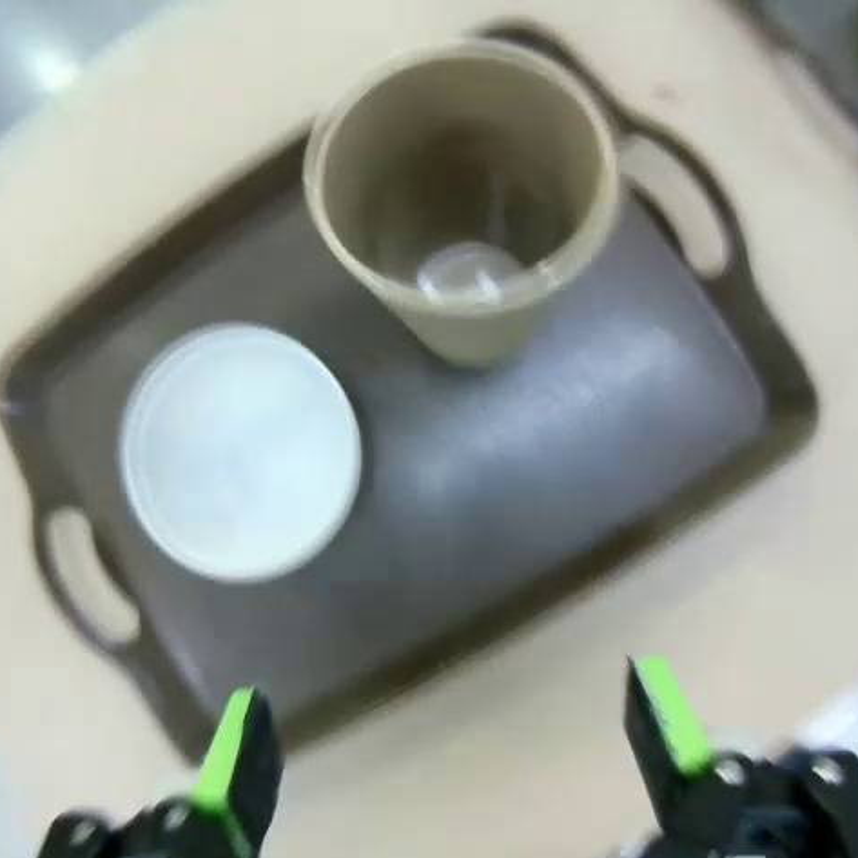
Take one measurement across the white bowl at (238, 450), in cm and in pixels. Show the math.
True span ≈ 12.6 cm
Opposite edges: (149, 364), (327, 542)
Apparent span = sqrt((327 - 149)^2 + (542 - 364)^2) = 252 px
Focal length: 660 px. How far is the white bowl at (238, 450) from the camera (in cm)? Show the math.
Distance = focal length * true span / apparent span = 660 * 12.6 / 252 = 33.0 cm
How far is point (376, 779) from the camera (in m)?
0.328
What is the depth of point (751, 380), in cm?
33.0
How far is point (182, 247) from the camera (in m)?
0.330
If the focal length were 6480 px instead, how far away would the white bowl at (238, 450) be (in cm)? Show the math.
Distance = focal length * true span / apparent span = 6480 * 12.6 / 252 = 324.0 cm
